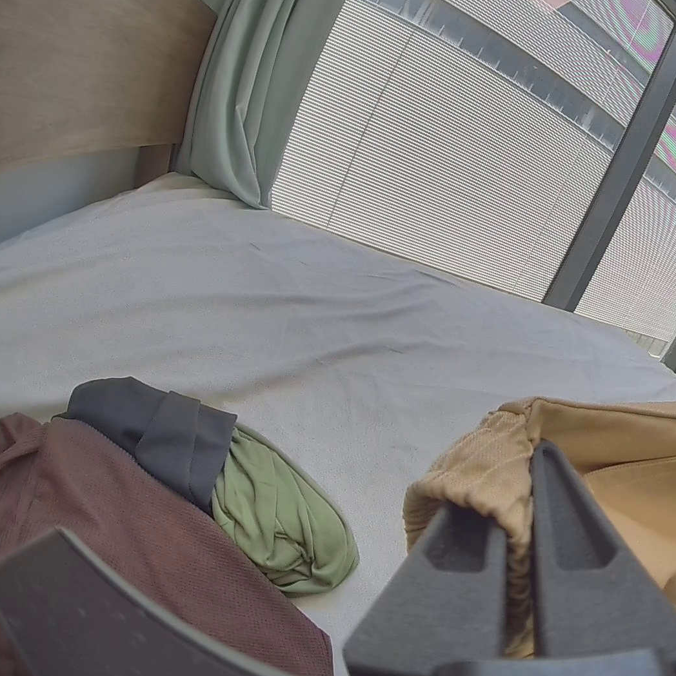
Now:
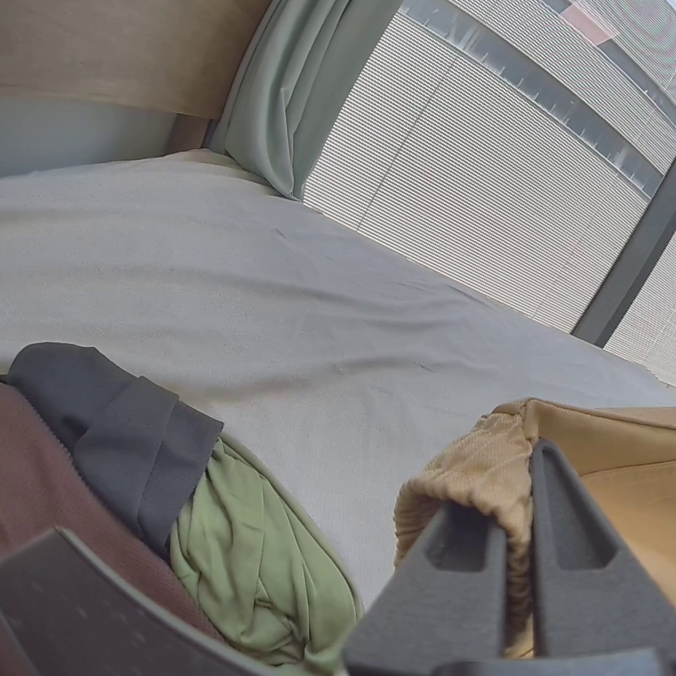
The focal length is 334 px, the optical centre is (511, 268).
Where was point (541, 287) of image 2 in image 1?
[512, 255]
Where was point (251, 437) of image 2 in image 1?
[257, 423]
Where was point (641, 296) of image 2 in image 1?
[610, 255]
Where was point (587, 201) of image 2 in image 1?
[548, 169]
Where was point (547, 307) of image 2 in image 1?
[520, 272]
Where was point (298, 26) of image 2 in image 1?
[245, 39]
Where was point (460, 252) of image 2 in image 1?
[430, 231]
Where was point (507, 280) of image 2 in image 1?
[479, 253]
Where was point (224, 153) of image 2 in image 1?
[191, 174]
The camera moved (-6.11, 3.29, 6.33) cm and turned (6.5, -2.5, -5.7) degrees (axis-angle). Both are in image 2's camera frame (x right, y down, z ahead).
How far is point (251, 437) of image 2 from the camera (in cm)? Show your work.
Match in image 1: (257, 423)
Lens distortion: too large to triangulate
Depth ≈ 20.8 cm
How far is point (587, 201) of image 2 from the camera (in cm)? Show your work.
Match in image 1: (548, 169)
Lens distortion: small
With the camera's turn undone = (548, 169) rotated by (-6.5, 2.5, 5.7) degrees = (569, 213)
Parallax in x = 569 − 587 = -18 px
Pixels from centre = 569 − 511 = 58 px
Depth = (focal length × move right − pixels from centre × move ahead) ÷ parallax = (334 × (-6.11) − 58 × 6.33) ÷ (-18) = (-2040.74 − 367.14) ÷ (-18) = -2407.88 ÷ (-18) = 133.8 cm
